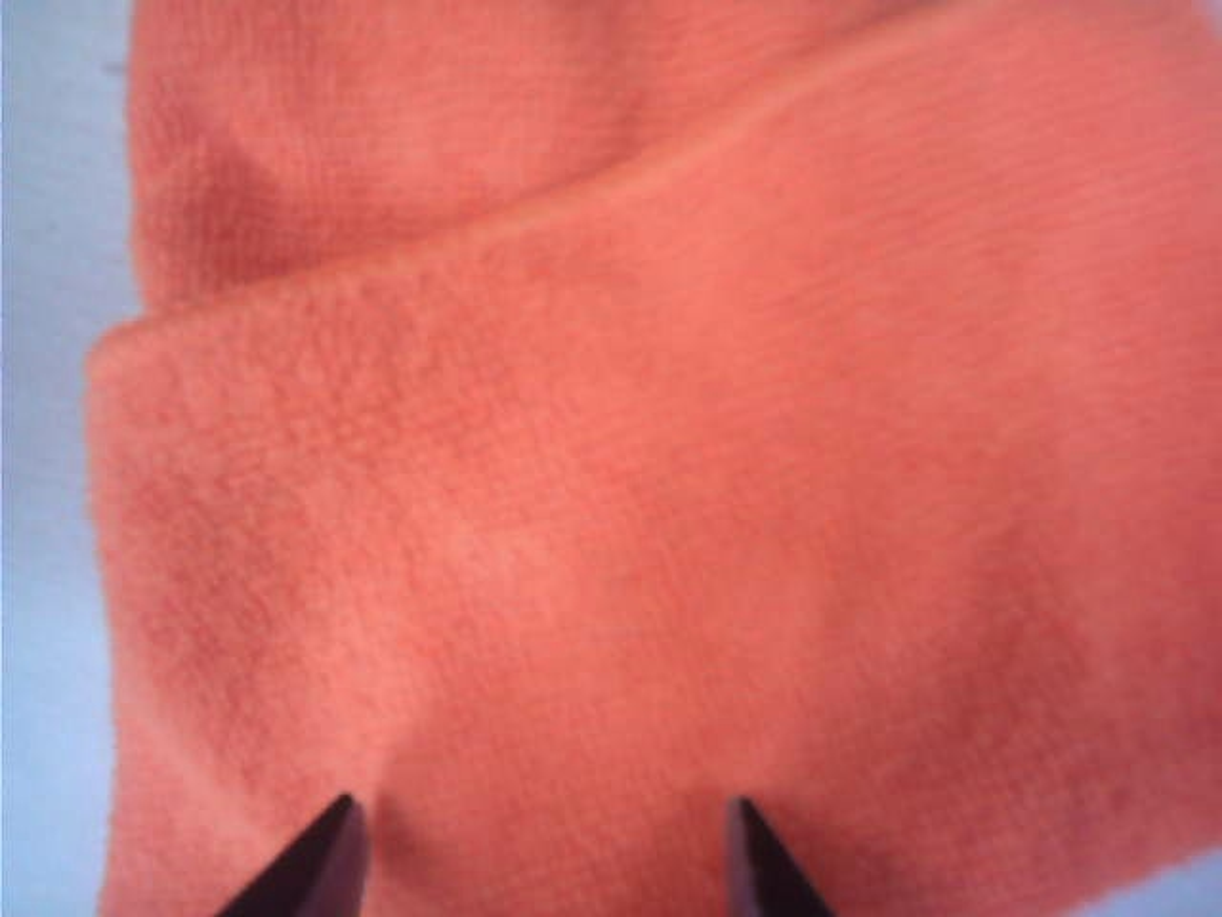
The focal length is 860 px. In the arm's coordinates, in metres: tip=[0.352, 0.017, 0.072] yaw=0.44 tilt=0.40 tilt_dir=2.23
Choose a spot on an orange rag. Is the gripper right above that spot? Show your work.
Orange rag: at (638, 411)
Spot straight below the gripper: (560, 759)
Gap right in the image ≈ 0.008 m
Gap up in the image ≈ 0.043 m
Image right, in the arm's axes = (cos(yaw), sin(yaw)) = (cos(0.44), sin(0.44)) = (0.905, 0.426)
Image up, in the arm's axes = (-sin(yaw), cos(yaw)) = (-0.426, 0.905)
Move = gap right × image right + gap up × image up = 0.008 × (0.905, 0.426) + 0.043 × (-0.426, 0.905) = (-0.011, 0.042) m
Goal = tip + move = (0.352, 0.017) + (-0.011, 0.042) = (0.341, 0.059) m
Length of the move = √((-0.011)² + 0.042²) = 0.043 m
Lined up (within 0.02 m)? 0.043 ≥ 0.02, so no
